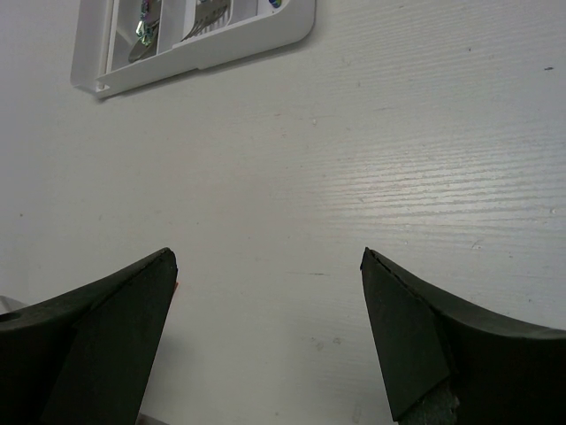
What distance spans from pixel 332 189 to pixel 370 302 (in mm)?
155

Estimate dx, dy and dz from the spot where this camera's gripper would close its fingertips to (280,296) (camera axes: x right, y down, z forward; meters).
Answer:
(0.004, 0.049, 0.142)

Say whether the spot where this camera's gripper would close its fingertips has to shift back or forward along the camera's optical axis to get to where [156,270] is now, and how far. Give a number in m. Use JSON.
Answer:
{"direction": "back", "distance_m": 0.024}

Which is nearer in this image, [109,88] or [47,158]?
[109,88]

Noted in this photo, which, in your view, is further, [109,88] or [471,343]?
[109,88]

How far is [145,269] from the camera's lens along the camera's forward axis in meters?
0.115

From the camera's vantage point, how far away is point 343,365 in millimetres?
257

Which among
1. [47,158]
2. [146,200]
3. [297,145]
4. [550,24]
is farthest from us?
[47,158]

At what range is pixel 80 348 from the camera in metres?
0.078

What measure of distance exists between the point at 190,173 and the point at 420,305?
311 millimetres

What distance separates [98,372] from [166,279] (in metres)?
0.051

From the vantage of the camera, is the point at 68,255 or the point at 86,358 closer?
the point at 86,358

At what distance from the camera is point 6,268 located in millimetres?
527

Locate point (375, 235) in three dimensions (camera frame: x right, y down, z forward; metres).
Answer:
(0.069, 0.013, 0.259)

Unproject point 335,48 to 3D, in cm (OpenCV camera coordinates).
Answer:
(4.5, -14.6, 29.6)

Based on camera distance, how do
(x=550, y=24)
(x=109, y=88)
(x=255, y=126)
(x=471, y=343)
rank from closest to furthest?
(x=471, y=343) < (x=550, y=24) < (x=255, y=126) < (x=109, y=88)

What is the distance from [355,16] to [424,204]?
171mm

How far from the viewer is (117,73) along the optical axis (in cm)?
39.5

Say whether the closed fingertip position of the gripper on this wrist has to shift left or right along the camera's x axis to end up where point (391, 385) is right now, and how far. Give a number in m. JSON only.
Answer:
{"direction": "right", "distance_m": 0.041}

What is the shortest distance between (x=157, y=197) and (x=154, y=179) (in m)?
0.023

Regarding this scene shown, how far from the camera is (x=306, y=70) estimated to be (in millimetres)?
308

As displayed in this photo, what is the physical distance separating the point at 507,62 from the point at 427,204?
10.7 centimetres

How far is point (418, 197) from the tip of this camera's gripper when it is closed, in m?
0.145

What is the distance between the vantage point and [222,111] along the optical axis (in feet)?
1.151

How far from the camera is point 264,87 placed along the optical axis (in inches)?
12.93

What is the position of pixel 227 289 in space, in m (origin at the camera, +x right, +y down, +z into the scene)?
(-0.051, 0.066, 0.319)

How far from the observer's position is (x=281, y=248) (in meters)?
0.297
